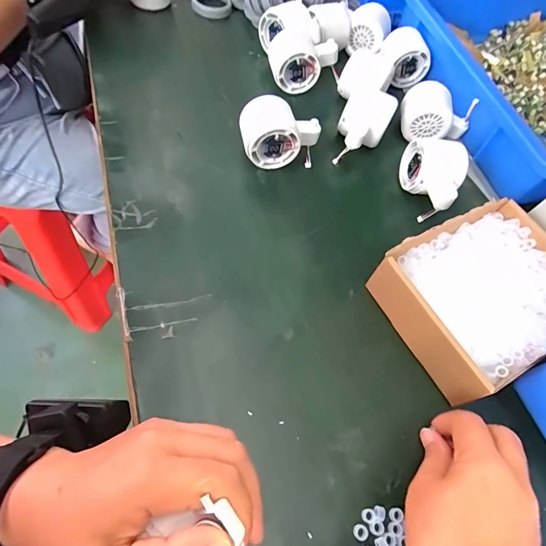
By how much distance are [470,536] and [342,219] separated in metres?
0.29

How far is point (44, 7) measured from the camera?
1.321 feet

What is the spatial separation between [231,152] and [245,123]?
38 millimetres

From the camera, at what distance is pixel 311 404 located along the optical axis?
29.8 cm

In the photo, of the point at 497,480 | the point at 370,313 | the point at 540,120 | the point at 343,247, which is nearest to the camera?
the point at 497,480

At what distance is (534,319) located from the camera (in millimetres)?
335

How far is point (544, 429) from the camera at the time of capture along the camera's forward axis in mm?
299

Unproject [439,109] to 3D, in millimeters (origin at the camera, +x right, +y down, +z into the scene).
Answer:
(193, -189, 436)

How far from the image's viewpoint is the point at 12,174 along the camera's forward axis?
557 mm

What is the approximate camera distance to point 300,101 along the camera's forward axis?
49.8cm

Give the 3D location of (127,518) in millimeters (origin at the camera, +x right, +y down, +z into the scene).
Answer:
(-68, 115, 177)

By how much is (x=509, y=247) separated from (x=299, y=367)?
0.775ft

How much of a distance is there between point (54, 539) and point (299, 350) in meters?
0.20

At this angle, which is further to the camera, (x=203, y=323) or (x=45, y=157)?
(x=45, y=157)

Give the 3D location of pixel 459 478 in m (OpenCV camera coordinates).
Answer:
(0.109, 0.120, 0.221)

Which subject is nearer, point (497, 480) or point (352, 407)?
point (497, 480)

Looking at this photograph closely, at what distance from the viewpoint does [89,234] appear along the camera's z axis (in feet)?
2.89

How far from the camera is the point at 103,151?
1.286 feet

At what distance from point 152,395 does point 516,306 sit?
1.057 ft

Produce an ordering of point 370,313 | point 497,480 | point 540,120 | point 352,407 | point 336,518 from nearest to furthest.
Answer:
point 497,480 → point 336,518 → point 352,407 → point 370,313 → point 540,120

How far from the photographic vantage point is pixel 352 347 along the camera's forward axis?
32.8cm

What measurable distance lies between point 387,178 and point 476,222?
0.12 m

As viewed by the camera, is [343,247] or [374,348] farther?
[343,247]
